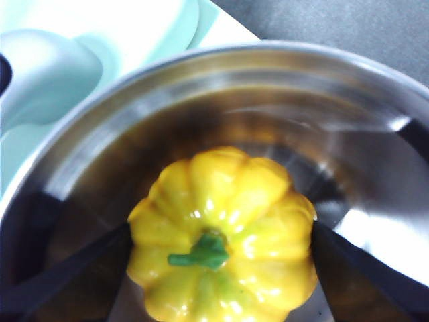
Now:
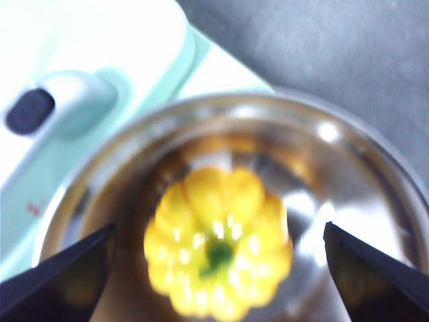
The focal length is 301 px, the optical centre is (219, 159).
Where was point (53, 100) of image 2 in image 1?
[10, 69]
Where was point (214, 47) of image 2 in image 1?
[222, 13]
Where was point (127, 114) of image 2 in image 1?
hidden
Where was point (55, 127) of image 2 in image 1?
[14, 103]
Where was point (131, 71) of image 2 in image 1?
[119, 38]
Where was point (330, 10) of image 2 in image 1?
out of view
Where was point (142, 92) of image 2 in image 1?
[132, 64]
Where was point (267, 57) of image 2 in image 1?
[283, 31]
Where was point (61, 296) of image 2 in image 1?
on the gripper
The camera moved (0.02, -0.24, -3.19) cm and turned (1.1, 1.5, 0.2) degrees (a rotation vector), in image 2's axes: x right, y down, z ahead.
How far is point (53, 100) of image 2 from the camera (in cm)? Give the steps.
In image 1: (10, 69)
Lens distortion: small
With the camera's turn undone = (10, 69) rotated by (-1.1, -1.5, -0.2) degrees = (-1, 74)
Parallax in x = -1 - 53 = -54 px
Pixels from centre = -1 - 219 = -220 px
Depth = (focal length * move right - pixels from centre * move ahead) / parallax = (301 * 0.02 - (-220) * (-3.19)) / (-54) = (6.02 - 701.8) / (-54) = -695.78 / (-54) = 12.9 cm
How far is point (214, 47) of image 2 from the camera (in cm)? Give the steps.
In image 1: (222, 13)
Lens distortion: small
With the camera's turn undone = (222, 13) rotated by (-1.1, -1.5, -0.2) degrees = (214, 20)
Parallax in y = 20 - 47 = -27 px
Pixels from centre = 20 - 159 = -139 px
Depth = (focal length * move down - pixels from centre * move ahead) / parallax = (301 * (-0.24) - (-139) * (-3.19)) / (-27) = (-72.24 - 443.41) / (-27) = -515.65 / (-27) = 19.1 cm
